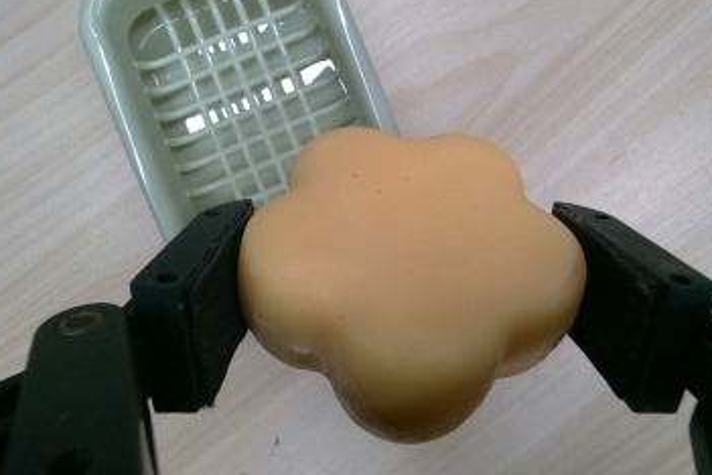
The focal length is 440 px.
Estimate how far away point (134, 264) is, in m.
0.176
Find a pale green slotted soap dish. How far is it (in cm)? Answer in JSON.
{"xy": [234, 68], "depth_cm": 17.0}
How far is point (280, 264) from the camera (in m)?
0.077
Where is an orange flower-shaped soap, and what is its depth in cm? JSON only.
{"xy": [412, 273], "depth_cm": 7.6}
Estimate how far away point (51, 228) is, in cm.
17.5
